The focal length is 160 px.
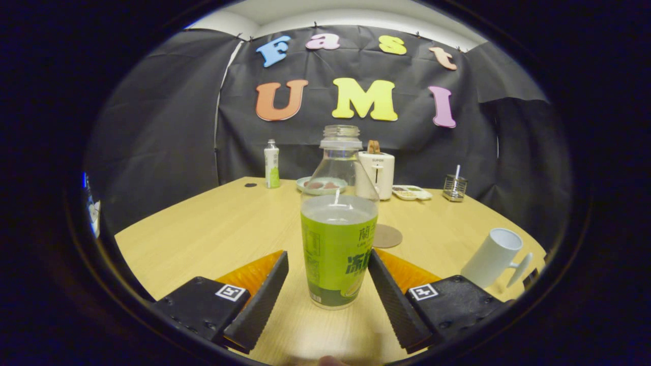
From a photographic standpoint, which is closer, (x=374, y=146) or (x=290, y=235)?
(x=290, y=235)

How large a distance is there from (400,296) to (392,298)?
0.010 meters

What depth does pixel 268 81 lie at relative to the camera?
69.8cm

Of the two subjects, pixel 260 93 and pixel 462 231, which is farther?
pixel 260 93

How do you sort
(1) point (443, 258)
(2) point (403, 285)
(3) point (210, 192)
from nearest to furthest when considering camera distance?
(2) point (403, 285), (1) point (443, 258), (3) point (210, 192)

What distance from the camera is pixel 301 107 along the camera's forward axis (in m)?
0.736

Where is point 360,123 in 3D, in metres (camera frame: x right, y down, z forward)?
(0.146, -0.348, 0.735)

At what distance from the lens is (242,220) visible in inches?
13.02

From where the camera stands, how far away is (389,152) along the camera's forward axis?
0.755m

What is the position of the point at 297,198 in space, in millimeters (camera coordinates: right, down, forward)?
(-103, 45, 514)

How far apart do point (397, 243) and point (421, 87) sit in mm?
906

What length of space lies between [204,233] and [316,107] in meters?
0.767

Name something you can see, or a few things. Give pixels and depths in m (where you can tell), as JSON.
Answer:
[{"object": "white toaster", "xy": [377, 174], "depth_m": 0.497}, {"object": "small tray", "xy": [413, 192], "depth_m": 0.578}, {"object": "white mug", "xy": [492, 257]}, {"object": "round brown coaster", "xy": [387, 236], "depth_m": 0.303}, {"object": "metal holder", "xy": [454, 187], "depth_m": 0.507}, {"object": "wooden table", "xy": [213, 229], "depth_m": 0.272}]

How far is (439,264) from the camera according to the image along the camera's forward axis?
0.635 ft

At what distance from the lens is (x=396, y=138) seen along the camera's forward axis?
2.401 feet

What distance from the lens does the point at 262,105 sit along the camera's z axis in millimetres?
740

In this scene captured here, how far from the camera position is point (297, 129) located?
76.6cm

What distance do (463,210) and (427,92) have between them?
0.720m
